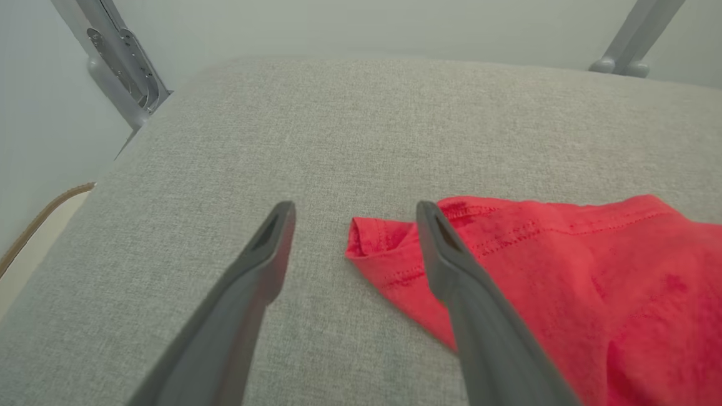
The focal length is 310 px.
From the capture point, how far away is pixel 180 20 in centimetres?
58.4

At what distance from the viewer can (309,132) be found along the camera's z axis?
0.24m

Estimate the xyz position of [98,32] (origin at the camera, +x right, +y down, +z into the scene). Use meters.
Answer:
(-0.510, -0.333, 0.537)

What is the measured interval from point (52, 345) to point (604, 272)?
0.29m

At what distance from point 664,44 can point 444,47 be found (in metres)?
0.38

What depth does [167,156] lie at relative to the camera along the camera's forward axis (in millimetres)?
240

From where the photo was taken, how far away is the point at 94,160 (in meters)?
0.55

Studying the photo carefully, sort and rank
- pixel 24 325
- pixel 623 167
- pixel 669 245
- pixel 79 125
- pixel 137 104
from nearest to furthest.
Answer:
pixel 669 245 < pixel 24 325 < pixel 623 167 < pixel 79 125 < pixel 137 104

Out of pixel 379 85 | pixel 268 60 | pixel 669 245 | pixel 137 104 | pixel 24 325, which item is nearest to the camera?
pixel 669 245

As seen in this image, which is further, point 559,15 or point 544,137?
point 559,15

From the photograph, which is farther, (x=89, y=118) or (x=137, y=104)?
(x=137, y=104)

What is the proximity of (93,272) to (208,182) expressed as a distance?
0.09m

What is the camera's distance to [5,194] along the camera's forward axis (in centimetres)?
39.2

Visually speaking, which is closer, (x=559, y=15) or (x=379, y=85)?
(x=379, y=85)

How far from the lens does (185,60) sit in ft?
2.17

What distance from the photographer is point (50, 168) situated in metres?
0.46

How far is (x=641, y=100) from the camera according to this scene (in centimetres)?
27.5

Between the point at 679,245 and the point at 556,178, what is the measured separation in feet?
0.27

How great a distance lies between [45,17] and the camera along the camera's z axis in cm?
42.7

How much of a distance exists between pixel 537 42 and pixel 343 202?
56.2cm

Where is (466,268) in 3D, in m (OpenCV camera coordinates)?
(0.026, 0.016, 0.078)

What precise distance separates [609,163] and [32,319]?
0.40 meters

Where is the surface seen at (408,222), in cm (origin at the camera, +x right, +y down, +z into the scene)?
(2.9, 1.2, 19.1)
